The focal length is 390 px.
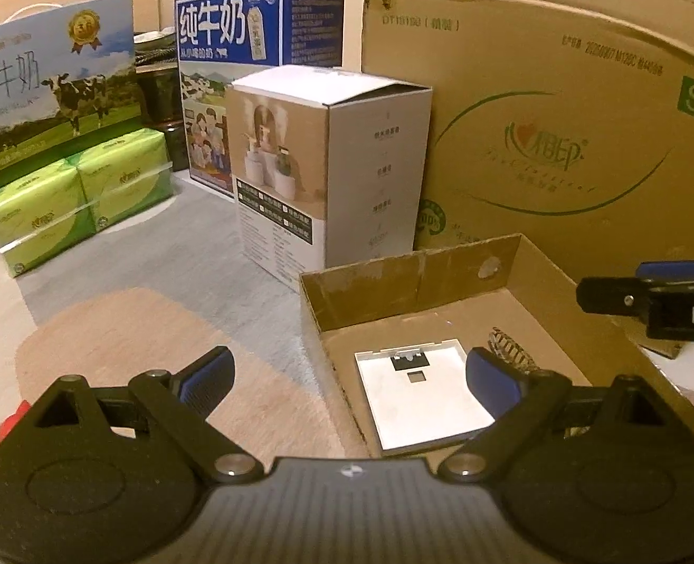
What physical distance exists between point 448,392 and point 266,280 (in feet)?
0.653

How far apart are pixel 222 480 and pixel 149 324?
30.3 centimetres

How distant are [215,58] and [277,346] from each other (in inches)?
13.28

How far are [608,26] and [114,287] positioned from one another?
1.633 ft

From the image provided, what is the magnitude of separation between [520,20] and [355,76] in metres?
0.144

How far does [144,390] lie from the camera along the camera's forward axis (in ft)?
0.275

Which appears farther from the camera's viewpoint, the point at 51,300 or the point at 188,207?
the point at 188,207

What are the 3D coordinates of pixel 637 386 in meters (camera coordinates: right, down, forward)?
(0.071, 0.027, 0.075)

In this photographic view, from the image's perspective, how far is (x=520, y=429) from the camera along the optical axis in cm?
7.0

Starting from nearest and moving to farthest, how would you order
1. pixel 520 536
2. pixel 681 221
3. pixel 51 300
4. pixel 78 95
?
pixel 520 536
pixel 681 221
pixel 51 300
pixel 78 95

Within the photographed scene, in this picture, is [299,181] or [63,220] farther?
[63,220]

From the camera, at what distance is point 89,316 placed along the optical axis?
31.7 cm

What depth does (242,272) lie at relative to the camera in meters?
0.381

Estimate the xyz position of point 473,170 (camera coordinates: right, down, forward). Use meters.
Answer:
(0.115, -0.101, 0.335)

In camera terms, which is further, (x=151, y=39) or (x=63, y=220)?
(x=151, y=39)

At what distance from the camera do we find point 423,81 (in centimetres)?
32.0

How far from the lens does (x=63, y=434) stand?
58mm

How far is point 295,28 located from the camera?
319 millimetres

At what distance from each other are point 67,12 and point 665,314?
59.8 centimetres

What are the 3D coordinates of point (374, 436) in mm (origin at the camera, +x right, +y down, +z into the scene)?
(18, 103, 248)

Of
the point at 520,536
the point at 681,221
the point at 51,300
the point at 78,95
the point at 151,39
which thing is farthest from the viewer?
the point at 151,39

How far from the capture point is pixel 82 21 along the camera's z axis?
31.8cm

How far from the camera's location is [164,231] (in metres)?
0.433
